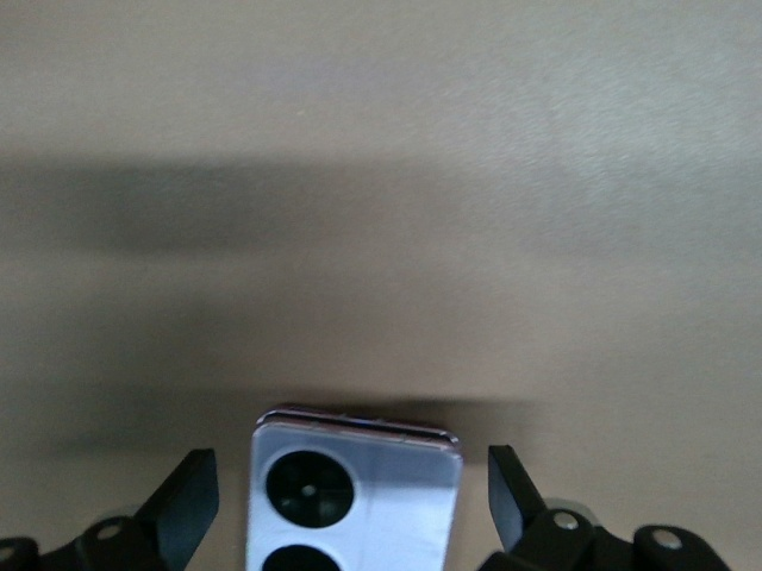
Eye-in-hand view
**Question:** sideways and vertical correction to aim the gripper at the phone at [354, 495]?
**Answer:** It needs 0.0 cm to the right and 1.2 cm down.

